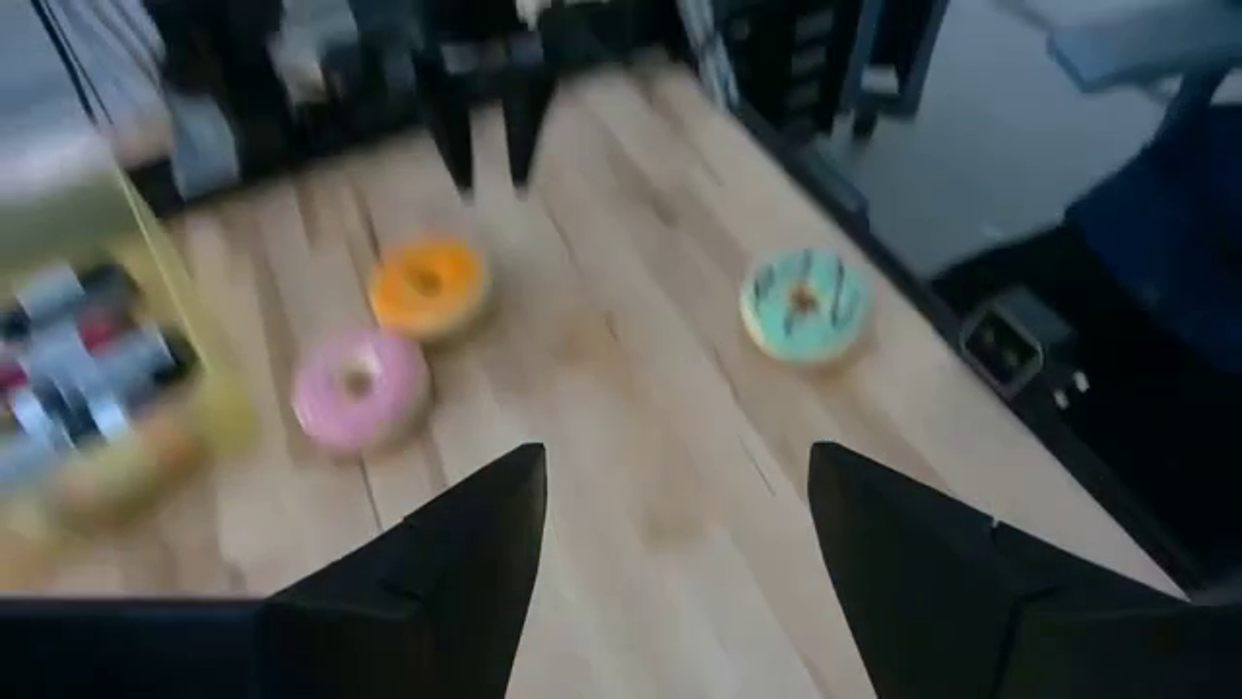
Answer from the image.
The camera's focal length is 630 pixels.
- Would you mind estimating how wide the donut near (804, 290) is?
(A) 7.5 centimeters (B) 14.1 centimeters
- A
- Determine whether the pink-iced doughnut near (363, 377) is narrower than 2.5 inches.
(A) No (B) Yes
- A
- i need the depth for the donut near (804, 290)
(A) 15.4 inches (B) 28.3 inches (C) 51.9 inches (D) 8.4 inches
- A
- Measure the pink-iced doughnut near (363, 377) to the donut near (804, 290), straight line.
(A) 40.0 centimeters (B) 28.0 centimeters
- B
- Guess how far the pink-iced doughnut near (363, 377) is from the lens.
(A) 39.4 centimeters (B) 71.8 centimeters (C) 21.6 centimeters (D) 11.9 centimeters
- A
